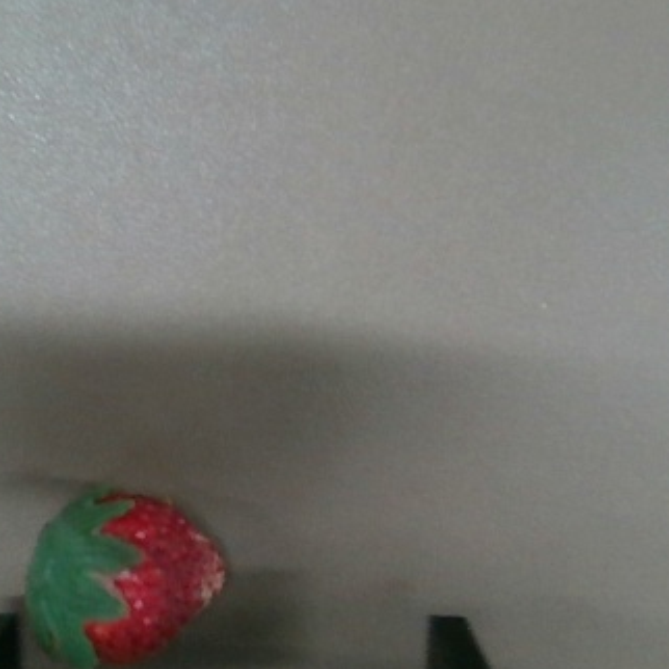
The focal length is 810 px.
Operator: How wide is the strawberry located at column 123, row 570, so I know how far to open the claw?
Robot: 33 mm
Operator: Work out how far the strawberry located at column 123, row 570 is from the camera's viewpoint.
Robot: 142 mm
